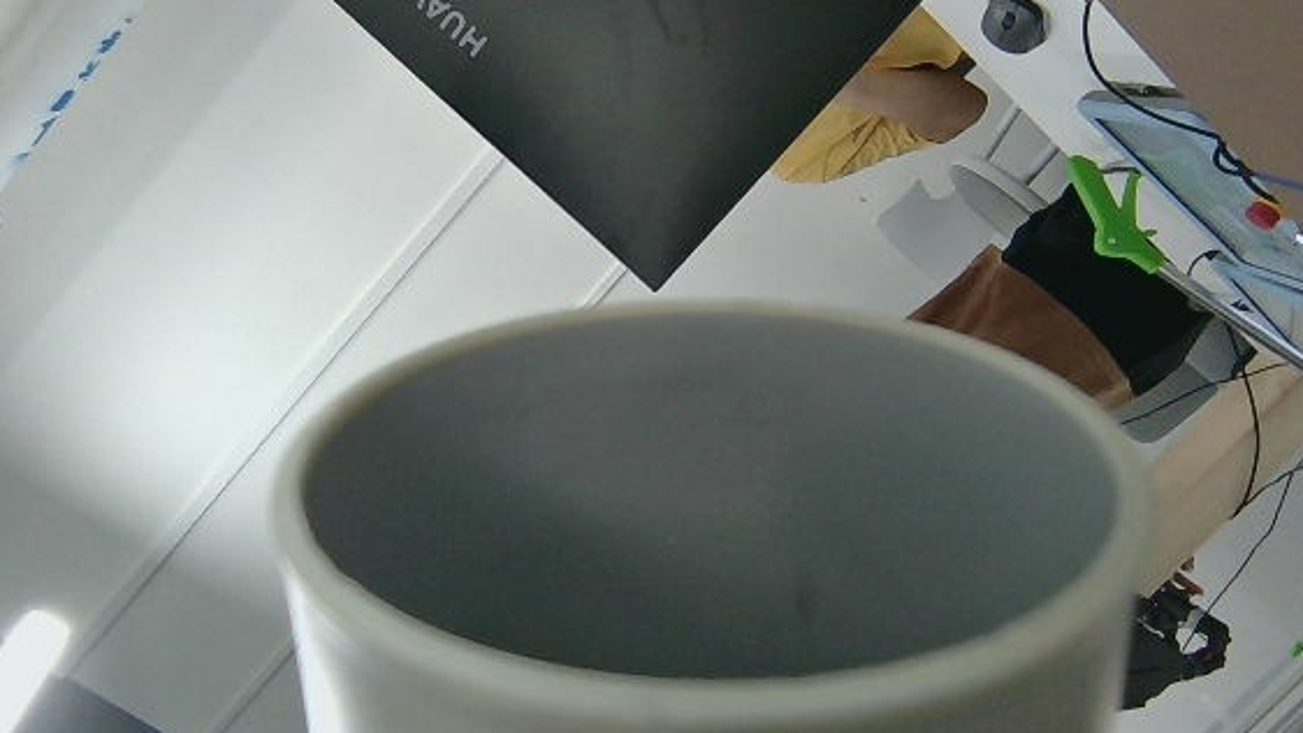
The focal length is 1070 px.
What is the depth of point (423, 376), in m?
0.134
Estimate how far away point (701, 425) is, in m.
0.144
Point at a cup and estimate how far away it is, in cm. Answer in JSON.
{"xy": [682, 578], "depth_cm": 14.6}
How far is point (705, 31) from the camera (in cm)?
77.3
